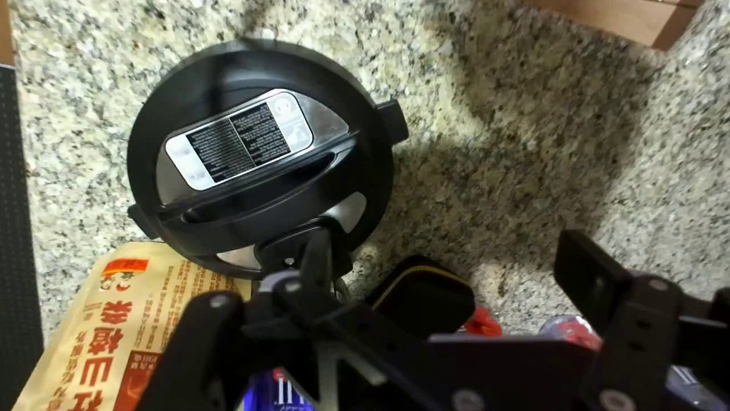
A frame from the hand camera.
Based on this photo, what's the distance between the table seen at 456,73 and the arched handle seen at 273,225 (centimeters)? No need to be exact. 20 cm
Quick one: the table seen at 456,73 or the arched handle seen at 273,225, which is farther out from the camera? the table
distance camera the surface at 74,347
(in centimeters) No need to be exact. 33 cm
